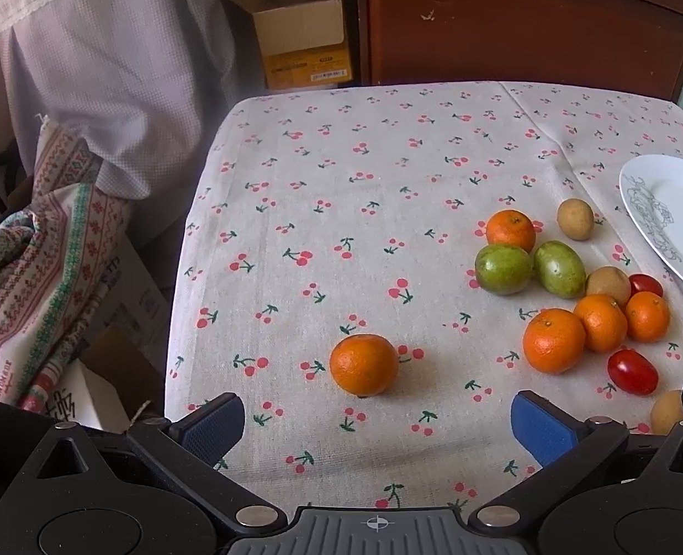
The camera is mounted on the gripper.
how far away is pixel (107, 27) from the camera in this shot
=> 38.1 cm from the camera.
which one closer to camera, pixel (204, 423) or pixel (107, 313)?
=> Pixel (204, 423), I think.
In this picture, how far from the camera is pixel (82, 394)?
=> Roughly 33.8 cm.
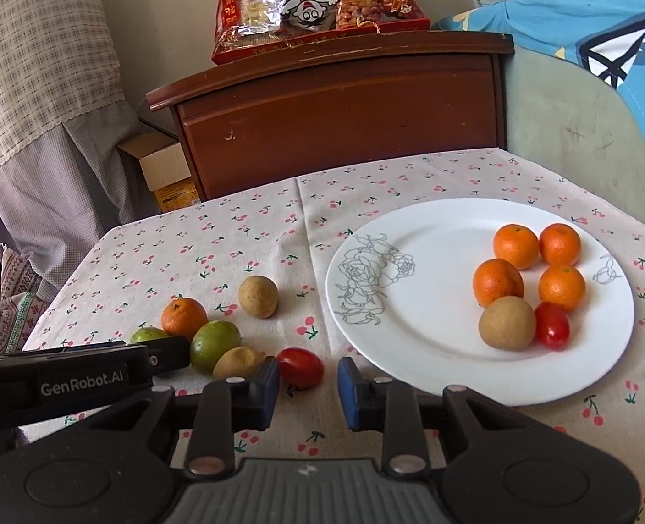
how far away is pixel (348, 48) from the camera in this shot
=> 35.4 cm from the camera.
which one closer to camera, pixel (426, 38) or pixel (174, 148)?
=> Pixel (426, 38), I think.
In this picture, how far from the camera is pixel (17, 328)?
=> Roughly 37.0 cm.
